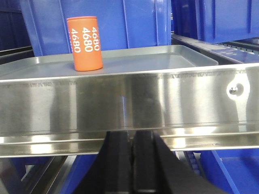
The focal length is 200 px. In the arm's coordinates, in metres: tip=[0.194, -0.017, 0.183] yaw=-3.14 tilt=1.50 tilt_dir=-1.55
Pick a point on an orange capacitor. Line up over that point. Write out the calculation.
Orange capacitor: pixel (84, 43)
Going straight down, the gripper lands at: (129, 140)
Offset right in the image: about -0.067 m
Offset up in the image: about 0.218 m
Image right, in the arm's axes = (cos(yaw), sin(yaw)) = (cos(-3.14), sin(-3.14)) = (-1.000, -0.002)
Image up, in the arm's axes = (-sin(yaw), cos(yaw)) = (0.002, -1.000)
Move = offset right * image right + offset up * image up = -0.067 * (-1.000, -0.002) + 0.218 * (0.002, -1.000) = (0.067, -0.218) m
Goal = tip + move = (0.194, -0.017) + (0.067, -0.218) = (0.261, -0.235) m
Distance to move = sqrt(0.067^2 + (-0.218)^2) = 0.228 m
Lined up to begin with (within 0.02 m)? 0.228 >= 0.02, so no
